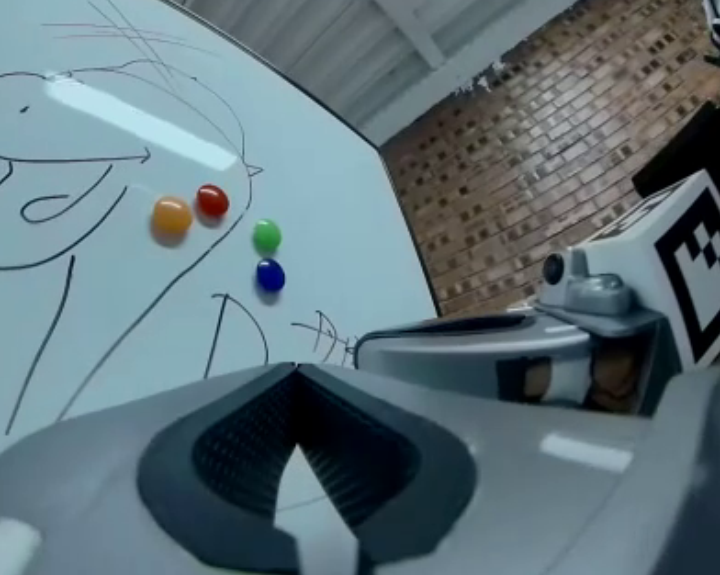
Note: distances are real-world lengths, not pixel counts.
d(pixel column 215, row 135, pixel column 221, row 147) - 17 millimetres.
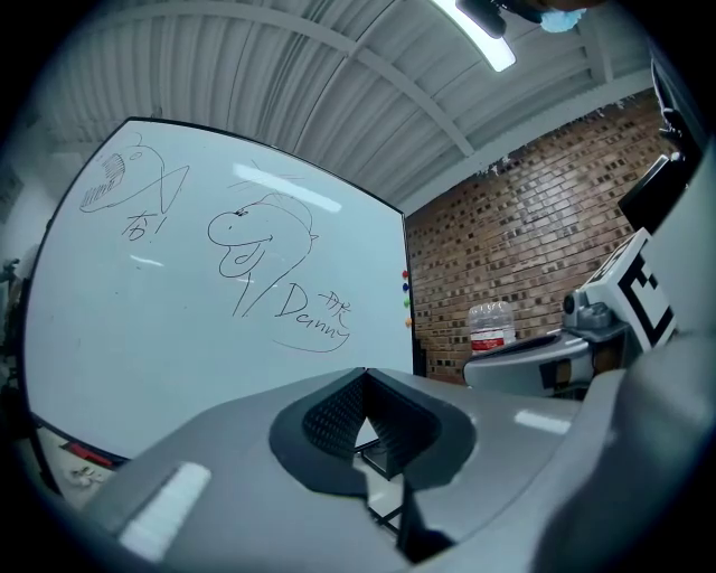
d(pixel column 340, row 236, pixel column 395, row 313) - 310 millimetres.
